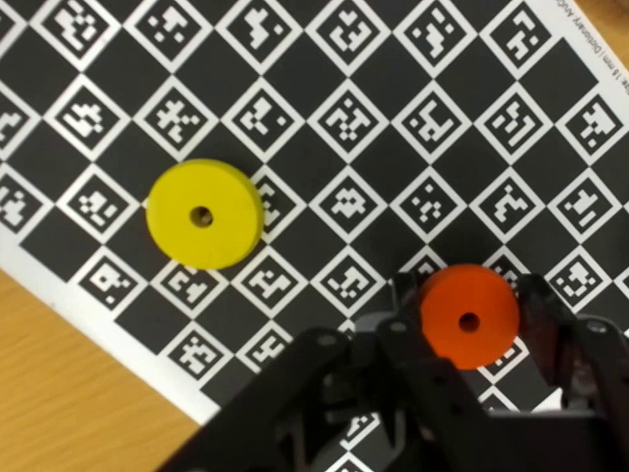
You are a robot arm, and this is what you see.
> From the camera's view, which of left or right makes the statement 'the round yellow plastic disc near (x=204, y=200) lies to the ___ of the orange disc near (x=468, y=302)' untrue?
right
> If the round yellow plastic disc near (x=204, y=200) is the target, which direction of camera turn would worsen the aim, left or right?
right
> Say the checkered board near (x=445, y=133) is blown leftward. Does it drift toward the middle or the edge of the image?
the middle
